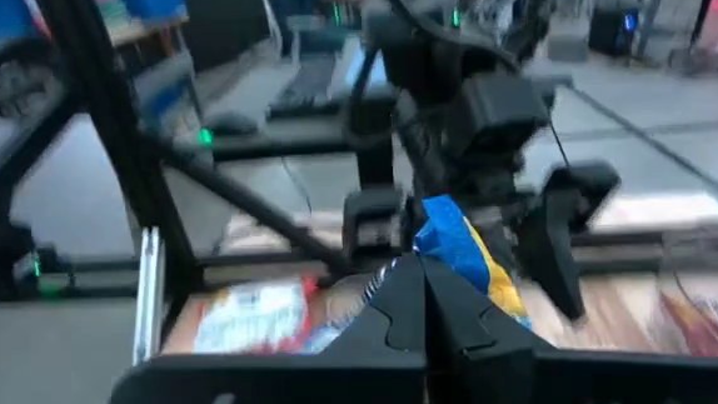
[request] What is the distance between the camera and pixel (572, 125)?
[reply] 117.1in.
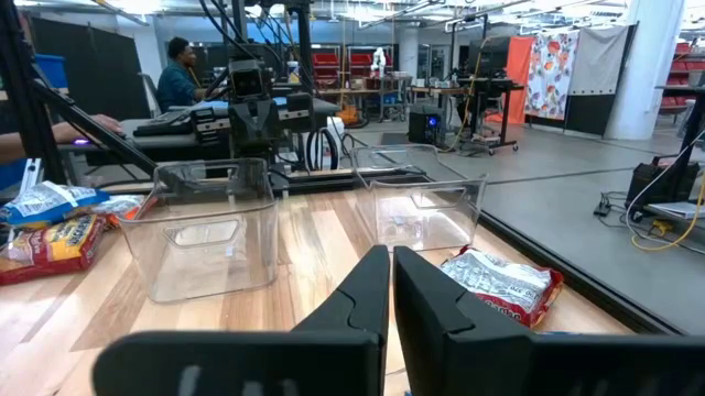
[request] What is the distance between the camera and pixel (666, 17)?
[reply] 176.9in.
